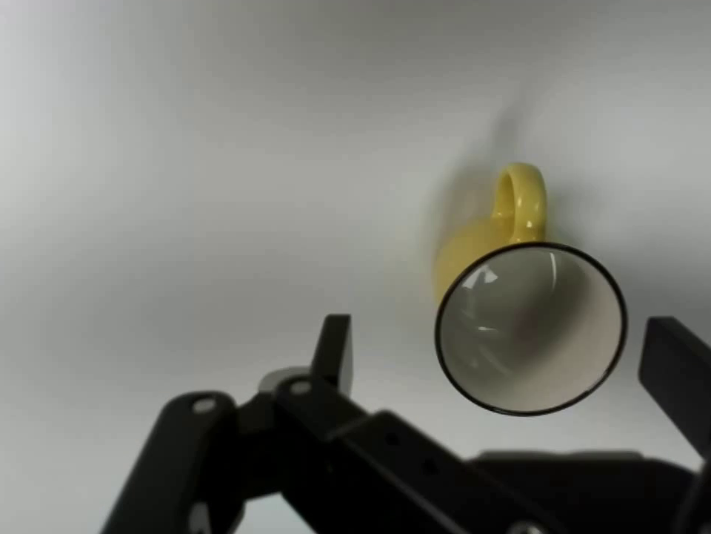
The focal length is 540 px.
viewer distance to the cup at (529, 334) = 34.0 centimeters.
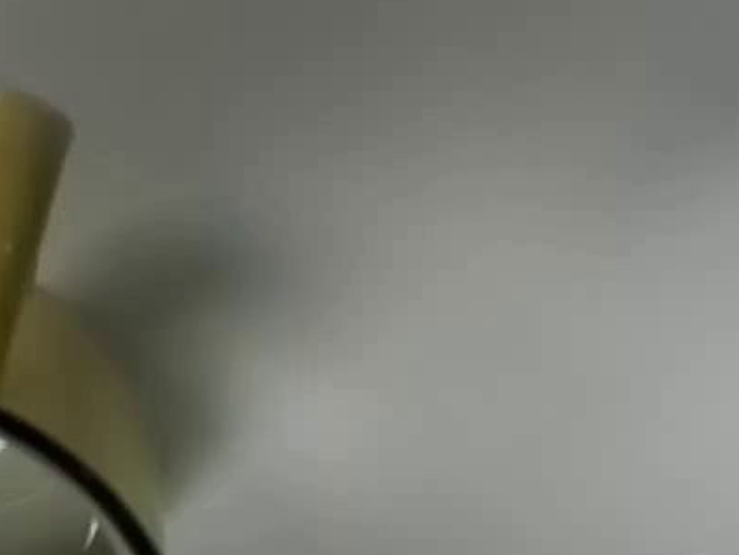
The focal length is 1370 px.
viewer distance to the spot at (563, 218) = 25.6 centimeters.
